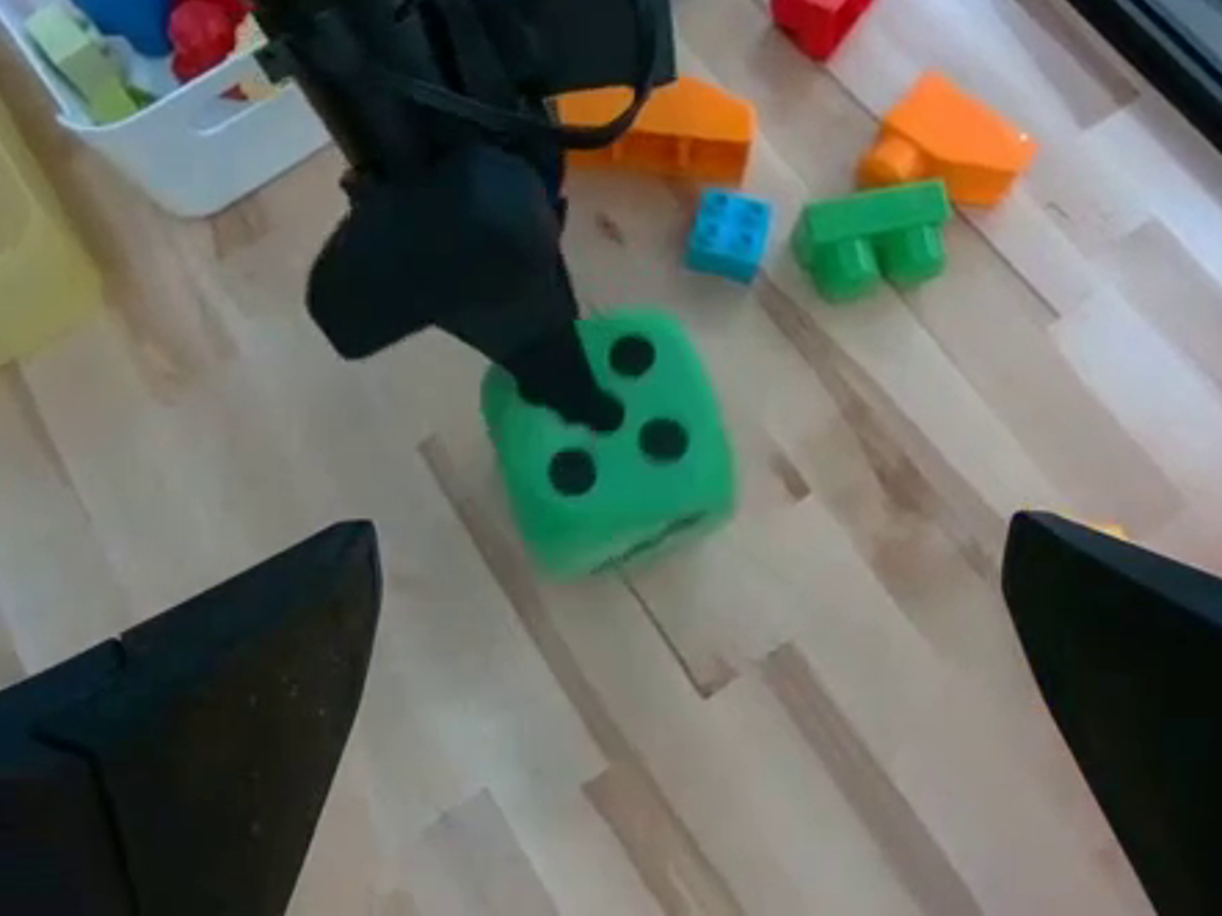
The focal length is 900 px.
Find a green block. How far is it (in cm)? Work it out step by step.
Location: (619, 492)
Opposite edges: (503, 474), (716, 406)
Size in pixels = √((716 - 503)² + (474 - 406)²) = 224 px
Real size ≈ 7.7 cm
Depth = focal length · real size / size in pixels = 900 · 7.7 / 224 = 30.9 cm
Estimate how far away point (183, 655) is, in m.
0.07
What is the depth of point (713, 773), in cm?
34.5
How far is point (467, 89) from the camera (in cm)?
26.0
